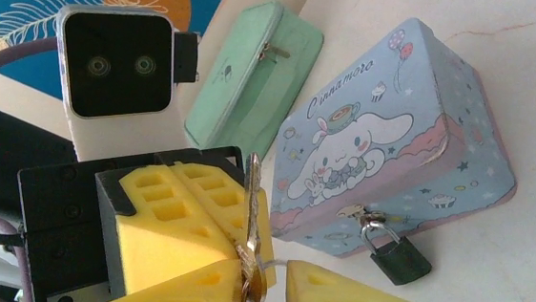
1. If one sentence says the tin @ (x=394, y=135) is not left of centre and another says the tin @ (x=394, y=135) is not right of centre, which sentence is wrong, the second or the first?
the second
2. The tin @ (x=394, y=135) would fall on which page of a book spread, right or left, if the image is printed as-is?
right
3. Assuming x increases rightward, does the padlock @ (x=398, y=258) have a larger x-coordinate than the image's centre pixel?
yes
